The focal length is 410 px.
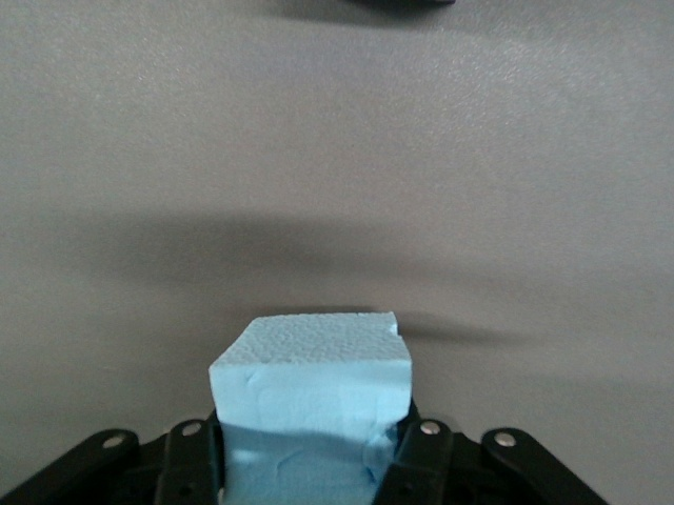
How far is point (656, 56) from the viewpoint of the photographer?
16.0 cm

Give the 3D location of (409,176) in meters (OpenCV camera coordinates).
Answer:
(0.030, -0.034, 0.177)

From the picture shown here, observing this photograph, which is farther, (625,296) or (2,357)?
(2,357)

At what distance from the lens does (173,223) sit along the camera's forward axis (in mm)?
189

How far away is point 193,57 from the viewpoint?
172 millimetres

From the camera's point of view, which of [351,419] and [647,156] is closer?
[351,419]

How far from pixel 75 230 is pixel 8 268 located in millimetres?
42

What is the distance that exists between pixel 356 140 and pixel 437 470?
13.0 cm

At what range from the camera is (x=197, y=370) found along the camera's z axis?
0.671ft

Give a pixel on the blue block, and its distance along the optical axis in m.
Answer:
(312, 395), 0.131 m

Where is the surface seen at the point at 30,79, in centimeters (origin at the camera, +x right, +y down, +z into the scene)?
(-13.7, -7.8, 17.9)

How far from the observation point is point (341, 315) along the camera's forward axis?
18.8cm

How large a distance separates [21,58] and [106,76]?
3.9 centimetres

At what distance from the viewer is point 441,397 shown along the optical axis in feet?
0.651

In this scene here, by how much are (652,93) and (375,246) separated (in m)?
0.128

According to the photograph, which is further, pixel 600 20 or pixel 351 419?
pixel 600 20

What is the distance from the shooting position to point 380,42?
166 millimetres

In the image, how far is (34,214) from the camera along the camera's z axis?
0.632 feet
